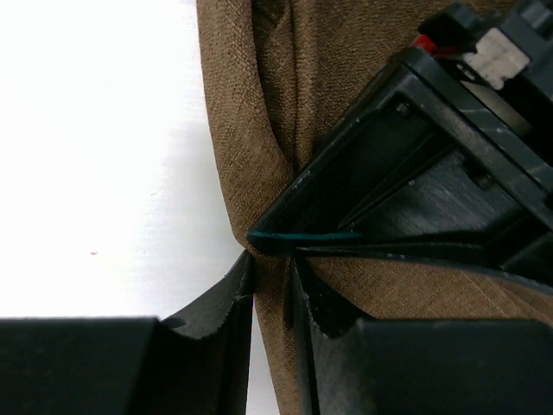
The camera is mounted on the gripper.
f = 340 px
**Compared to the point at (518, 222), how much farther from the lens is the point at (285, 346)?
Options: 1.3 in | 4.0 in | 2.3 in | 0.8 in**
2.3 in

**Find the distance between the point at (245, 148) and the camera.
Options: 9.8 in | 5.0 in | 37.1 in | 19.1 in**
5.0 in

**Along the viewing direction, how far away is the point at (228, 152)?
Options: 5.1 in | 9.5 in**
5.1 in

